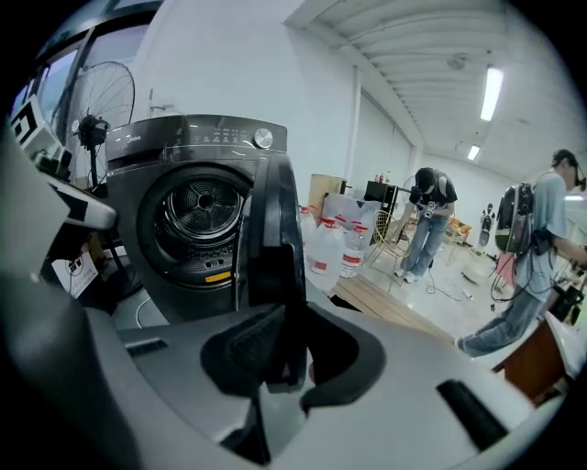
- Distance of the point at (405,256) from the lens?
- Around 147.7 cm.
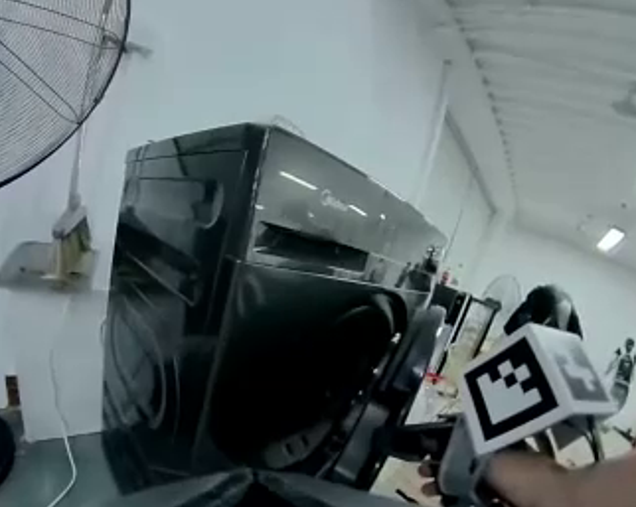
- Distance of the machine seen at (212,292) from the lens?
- Around 30.2 cm.
